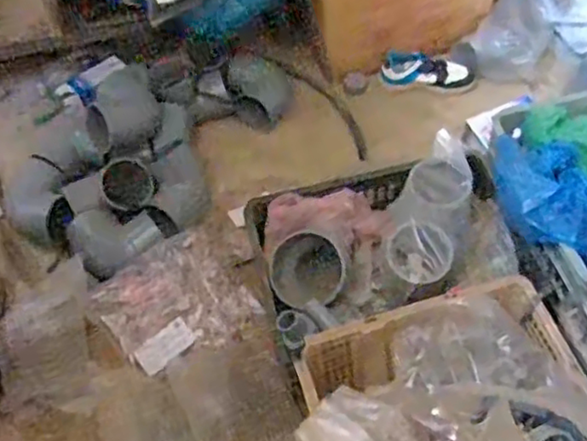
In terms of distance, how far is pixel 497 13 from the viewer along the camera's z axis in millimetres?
1464

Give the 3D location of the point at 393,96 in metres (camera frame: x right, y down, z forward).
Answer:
(0.229, -0.284, 1.448)

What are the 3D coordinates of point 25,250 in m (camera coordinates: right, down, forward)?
(-0.499, 0.056, 1.218)

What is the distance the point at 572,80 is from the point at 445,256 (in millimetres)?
768

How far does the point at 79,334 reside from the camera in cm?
113.7

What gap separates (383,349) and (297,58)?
750 millimetres

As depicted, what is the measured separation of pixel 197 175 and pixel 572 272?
0.80 metres

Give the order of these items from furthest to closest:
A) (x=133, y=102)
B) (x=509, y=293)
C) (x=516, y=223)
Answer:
(x=133, y=102), (x=516, y=223), (x=509, y=293)

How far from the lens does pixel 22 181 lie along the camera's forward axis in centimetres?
138.2

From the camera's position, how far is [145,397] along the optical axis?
3.590 ft

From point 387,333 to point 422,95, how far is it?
0.71 m

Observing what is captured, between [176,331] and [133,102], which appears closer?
[176,331]

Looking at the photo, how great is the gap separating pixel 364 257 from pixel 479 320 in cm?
25.4

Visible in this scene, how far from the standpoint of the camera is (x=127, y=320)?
114.5 centimetres

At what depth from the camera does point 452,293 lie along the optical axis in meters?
0.89

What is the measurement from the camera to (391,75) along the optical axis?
4.765 feet

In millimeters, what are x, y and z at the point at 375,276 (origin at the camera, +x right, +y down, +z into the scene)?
(137, 94, 1053)

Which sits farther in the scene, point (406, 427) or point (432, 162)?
point (432, 162)

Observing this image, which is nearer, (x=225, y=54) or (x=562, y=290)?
(x=562, y=290)

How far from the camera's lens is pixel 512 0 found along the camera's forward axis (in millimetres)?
1456

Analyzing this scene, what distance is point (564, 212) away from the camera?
0.89m

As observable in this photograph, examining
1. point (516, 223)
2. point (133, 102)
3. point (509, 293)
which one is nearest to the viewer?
point (509, 293)

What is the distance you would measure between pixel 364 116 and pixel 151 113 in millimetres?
465
